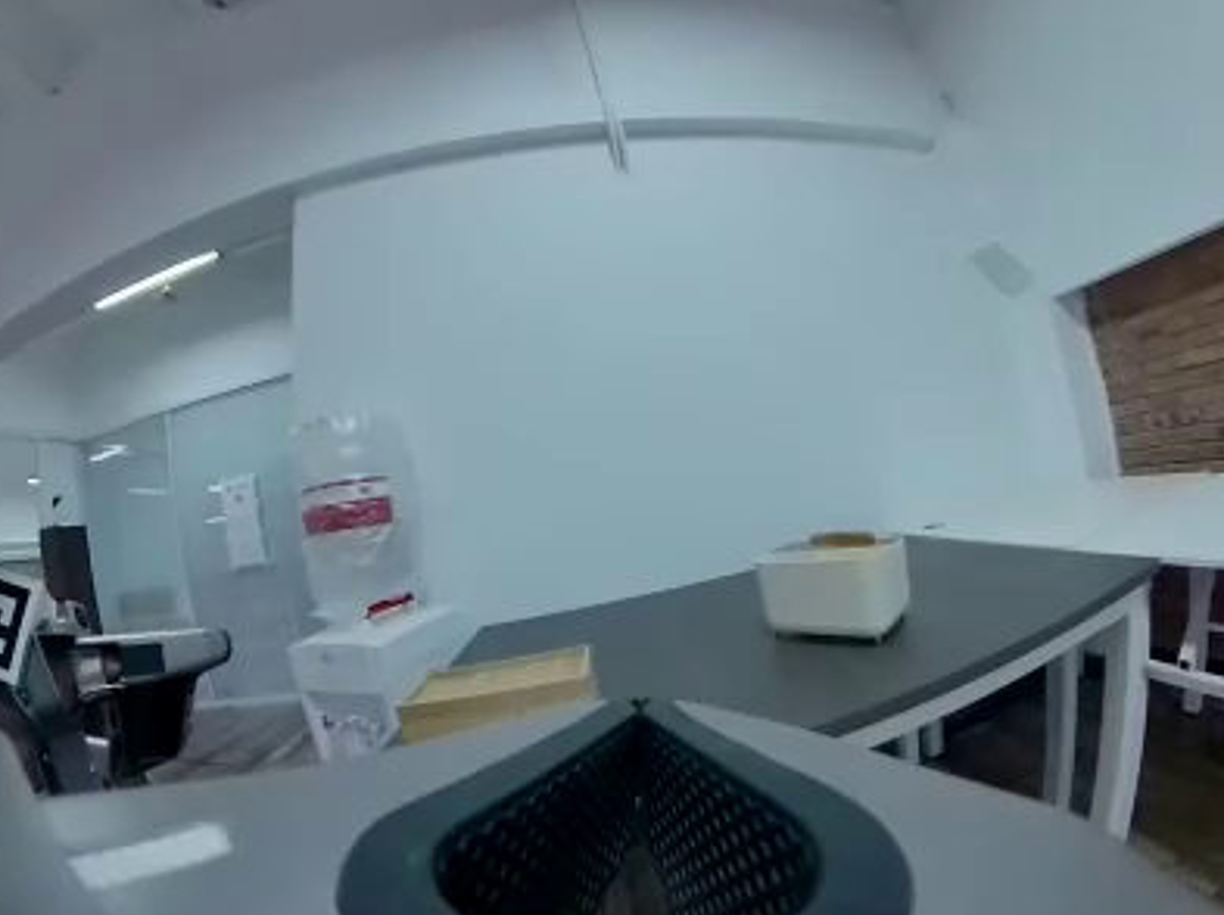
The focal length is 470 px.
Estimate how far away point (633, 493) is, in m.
1.14
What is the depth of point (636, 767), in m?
0.10
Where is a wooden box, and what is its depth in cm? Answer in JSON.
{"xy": [493, 686], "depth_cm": 48.7}
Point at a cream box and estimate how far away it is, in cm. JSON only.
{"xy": [836, 589], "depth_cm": 59.7}
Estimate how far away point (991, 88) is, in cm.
109.6
